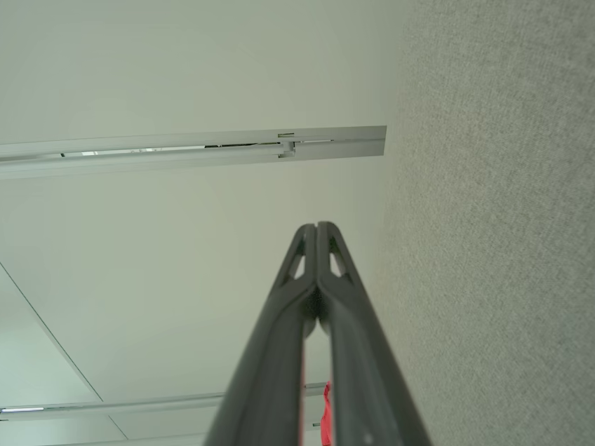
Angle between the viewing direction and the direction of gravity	87°
